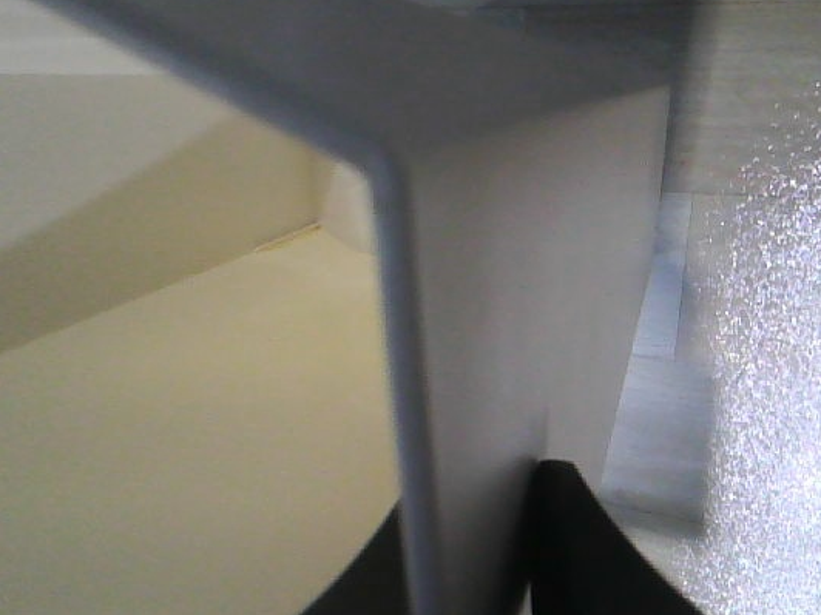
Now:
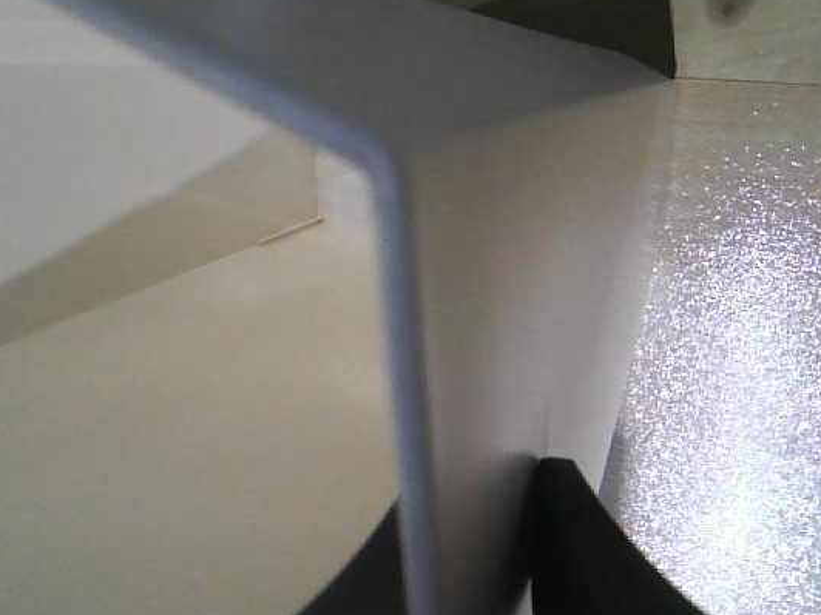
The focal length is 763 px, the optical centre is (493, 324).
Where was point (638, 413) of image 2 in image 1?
[728, 354]
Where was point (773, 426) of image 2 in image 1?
out of view
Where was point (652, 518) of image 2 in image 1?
[745, 458]
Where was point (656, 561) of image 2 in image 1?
[750, 501]
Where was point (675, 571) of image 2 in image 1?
[771, 510]
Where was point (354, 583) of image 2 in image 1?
on the gripper
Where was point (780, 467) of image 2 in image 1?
out of view
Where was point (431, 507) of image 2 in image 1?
on the gripper
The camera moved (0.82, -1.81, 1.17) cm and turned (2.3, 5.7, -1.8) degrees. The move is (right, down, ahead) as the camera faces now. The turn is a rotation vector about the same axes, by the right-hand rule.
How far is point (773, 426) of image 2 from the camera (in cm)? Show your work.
Same point in image 1: out of view, so can't triangulate
Depth: about 57.6 cm
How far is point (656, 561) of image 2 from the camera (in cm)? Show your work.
Same point in image 1: (750, 501)
Lens distortion: small
Corrected for the turn = (750, 501) rotated by (-2.3, -5.7, 1.8) degrees = (664, 535)
Disparity in y = 535 - 561 = -26 px
Pixels from centre = 535 - 324 = 211 px
Depth = (focal length * move down - pixels from centre * move ahead) / disparity = (763 * (-1.81) - 211 * 1.17) / (-26) = (-1381.03 - 246.87) / (-26) = -1627.9 / (-26) = 62.6 cm
